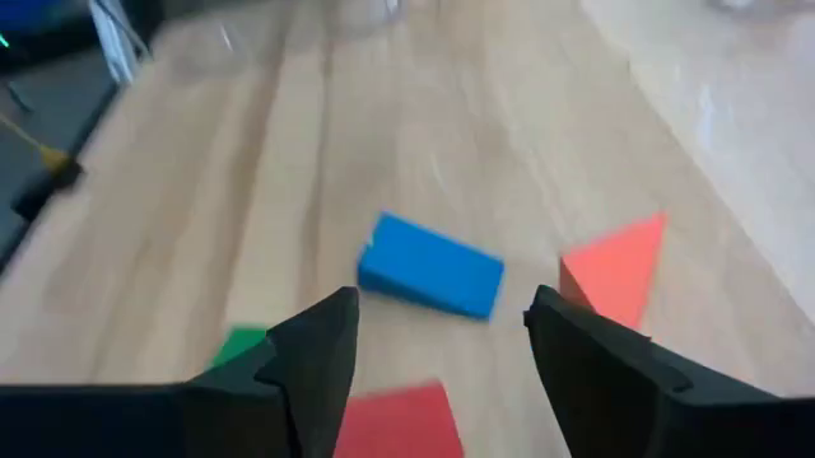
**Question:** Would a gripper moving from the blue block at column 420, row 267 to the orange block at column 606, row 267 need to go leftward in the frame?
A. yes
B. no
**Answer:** B. no

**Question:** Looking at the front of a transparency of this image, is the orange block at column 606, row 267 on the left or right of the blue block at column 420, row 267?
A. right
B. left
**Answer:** A. right

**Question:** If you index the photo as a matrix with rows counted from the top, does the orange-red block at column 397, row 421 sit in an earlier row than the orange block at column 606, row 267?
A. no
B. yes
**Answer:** A. no

